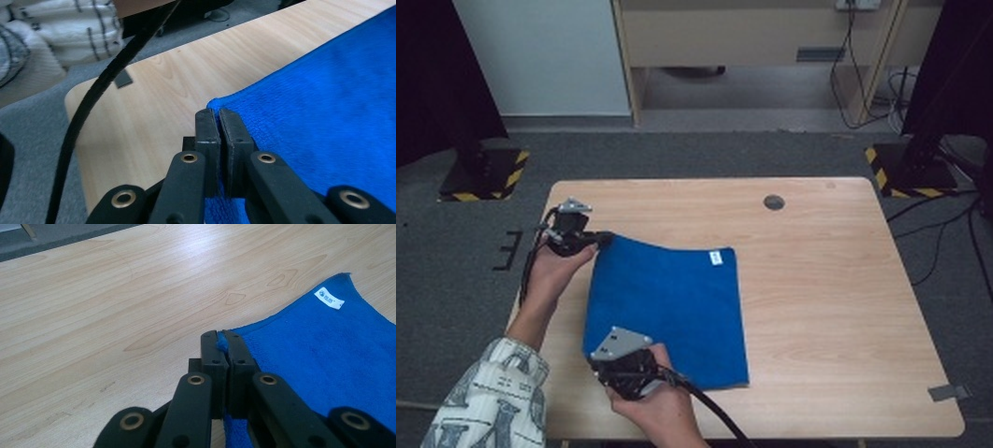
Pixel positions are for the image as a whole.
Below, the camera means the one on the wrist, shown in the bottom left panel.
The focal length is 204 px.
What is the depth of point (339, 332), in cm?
23.3
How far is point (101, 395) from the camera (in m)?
0.177
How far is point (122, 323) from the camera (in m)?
0.215
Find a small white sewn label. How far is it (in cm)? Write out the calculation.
Pixel: (329, 298)
Edges: (318, 291), (340, 306)
Span in pixels = √((340 − 318)² + (306 − 291)²) = 27 px
Real span ≈ 3.3 cm
Depth = focal length × real span ÷ span in pixels = 204 × 3.3 ÷ 27 = 24.9 cm
